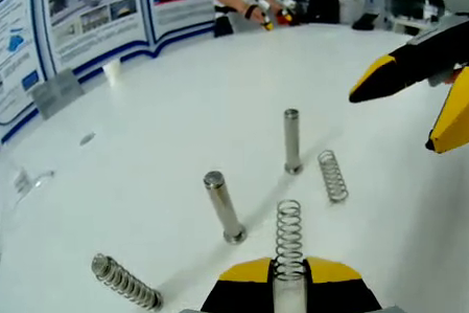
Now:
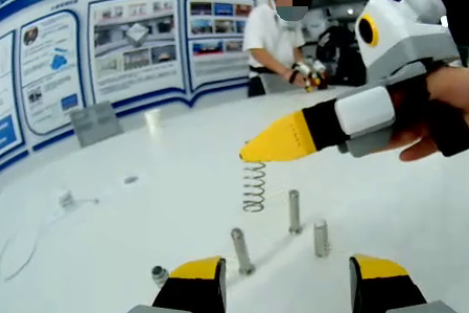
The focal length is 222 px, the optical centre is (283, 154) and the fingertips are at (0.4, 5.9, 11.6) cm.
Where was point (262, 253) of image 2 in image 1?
[253, 207]
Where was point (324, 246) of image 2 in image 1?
[339, 186]
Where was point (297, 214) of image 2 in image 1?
[296, 143]
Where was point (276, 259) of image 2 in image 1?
[272, 212]
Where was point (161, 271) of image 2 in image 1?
[102, 262]
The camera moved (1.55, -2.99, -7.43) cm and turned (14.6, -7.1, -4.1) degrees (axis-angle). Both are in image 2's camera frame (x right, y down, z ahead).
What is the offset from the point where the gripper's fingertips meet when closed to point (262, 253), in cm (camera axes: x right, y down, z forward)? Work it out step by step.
Match in image 1: (253, 207)
Lens distortion: too large to triangulate
Depth by eye ~ 23.4 cm
Right of the camera ~ -2.4 cm
Down from the camera ~ 11.3 cm
Offset = (right, down, depth) - fingertips = (-2.4, 11.3, 23.4) - (0.4, 5.9, 11.6) = (-2.8, 5.4, 11.8) cm
Would closing now pinch that exact spot? no
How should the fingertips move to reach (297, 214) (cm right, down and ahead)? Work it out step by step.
Match in image 1: (296, 143)
Lens distortion: small
Without the rotation = (296, 143) rotated by (-14.6, 7.1, 4.1) degrees = (323, 203)
Shift in x = 323 - 297 = 26 px
Pixels from centre = 323 - 283 = 40 px
Depth = (focal length * move right - pixels from centre * move ahead) / shift = (222 * 1.55 - 40 * (-7.43)) / 26 = (344.1 - (-297.2)) / 26 = 641.3 / 26 = 24.7 cm
Right of the camera ~ 1.6 cm
Down from the camera ~ 6.9 cm
Offset = (right, down, depth) - fingertips = (1.6, 6.9, 24.7) - (0.4, 5.9, 11.6) = (1.2, 1.0, 13.1) cm
Would closing now pinch that exact spot? no
